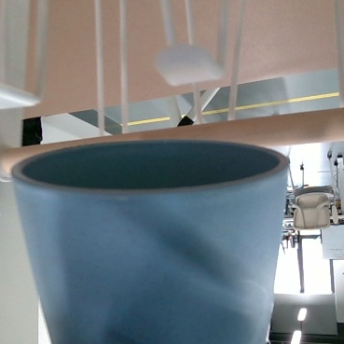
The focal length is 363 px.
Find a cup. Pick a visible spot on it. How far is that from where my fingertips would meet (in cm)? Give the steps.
Where the fingertips would meet: at (169, 341), depth ≈ 16.4 cm
Cup: at (153, 284), depth ≈ 9.1 cm
Forward = object depth − fingertip depth = 9.1 − 16.4 = -7.3 cm
Right of the fingertips ≈ 0.1 cm
Down from the fingertips ≈ -4.2 cm
Straight-line distance = √(forward² + right² + down²) = √((-7.3)² + 0.1² + (-4.2)²) = 8.4 cm
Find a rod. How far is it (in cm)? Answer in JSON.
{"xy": [264, 127], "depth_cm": 14.8}
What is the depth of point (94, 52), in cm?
40.1
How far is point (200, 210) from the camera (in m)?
0.085
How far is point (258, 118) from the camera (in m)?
0.151
